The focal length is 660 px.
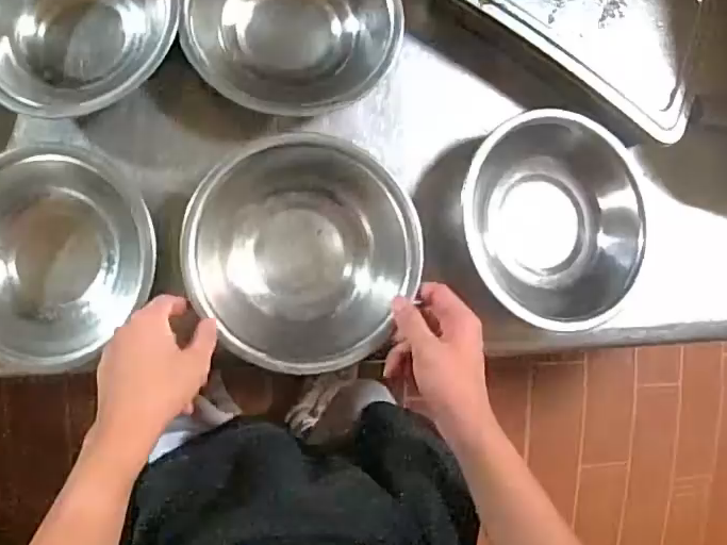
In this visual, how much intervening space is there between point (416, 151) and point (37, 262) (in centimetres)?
37.0

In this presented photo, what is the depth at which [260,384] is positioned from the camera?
141.6cm

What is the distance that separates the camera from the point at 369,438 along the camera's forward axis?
23.46 inches

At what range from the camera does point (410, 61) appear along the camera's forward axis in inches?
24.54

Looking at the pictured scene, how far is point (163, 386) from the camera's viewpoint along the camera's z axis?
432mm

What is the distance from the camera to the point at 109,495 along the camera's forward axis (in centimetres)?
40.0

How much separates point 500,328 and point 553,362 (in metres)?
0.868

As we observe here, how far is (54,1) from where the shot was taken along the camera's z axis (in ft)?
1.783

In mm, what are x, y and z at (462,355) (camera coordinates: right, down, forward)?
(78, 62, 502)

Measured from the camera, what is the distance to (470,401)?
0.491 m

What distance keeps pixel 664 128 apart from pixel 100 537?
0.621 metres

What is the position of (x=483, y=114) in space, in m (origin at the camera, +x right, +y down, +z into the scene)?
(0.123, -0.154, 0.628)

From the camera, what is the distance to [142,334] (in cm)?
46.0

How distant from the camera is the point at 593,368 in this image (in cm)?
148.1

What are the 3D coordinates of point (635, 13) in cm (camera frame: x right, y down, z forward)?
(29.3, -26.2, 59.4)
